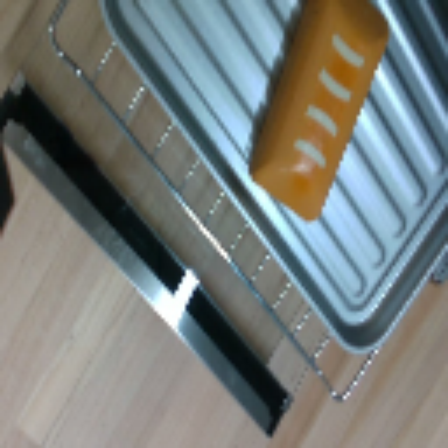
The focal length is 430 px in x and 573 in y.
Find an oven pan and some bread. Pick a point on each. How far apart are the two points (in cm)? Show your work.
Oven pan: at (211, 124), depth: about 26.9 cm
Bread: at (316, 103), depth: about 25.1 cm
Offset in the image plane: about 6.2 cm
Depth offset = 26.9 - 25.1 = 1.8 cm
Total distance = sqrt(offset in the image plane^2 + depth offset^2) = sqrt(6.2^2 + 1.8^2) = 6.5 cm
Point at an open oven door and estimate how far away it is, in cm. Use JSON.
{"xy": [159, 281], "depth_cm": 32.1}
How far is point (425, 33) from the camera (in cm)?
28.6
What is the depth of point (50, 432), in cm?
34.4
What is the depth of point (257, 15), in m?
0.264
